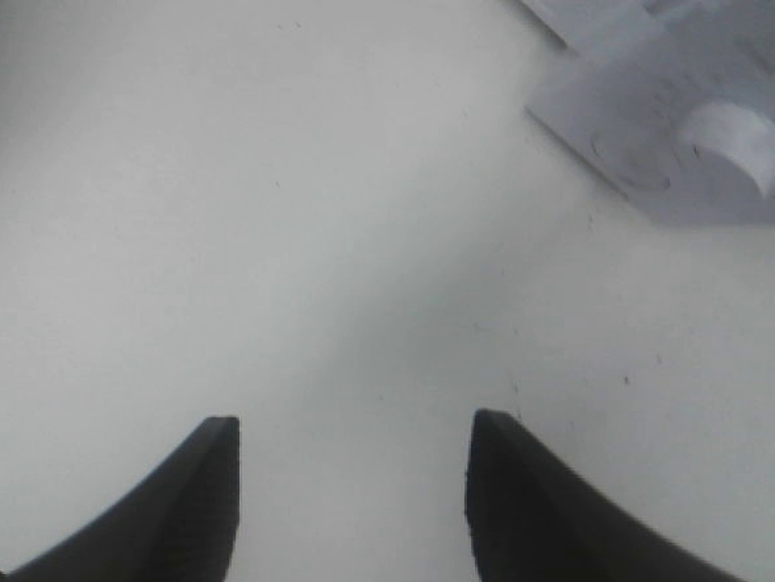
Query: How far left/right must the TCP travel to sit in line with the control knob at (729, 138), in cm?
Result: 12 centimeters to the right
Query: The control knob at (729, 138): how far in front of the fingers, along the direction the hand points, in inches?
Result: 4 inches
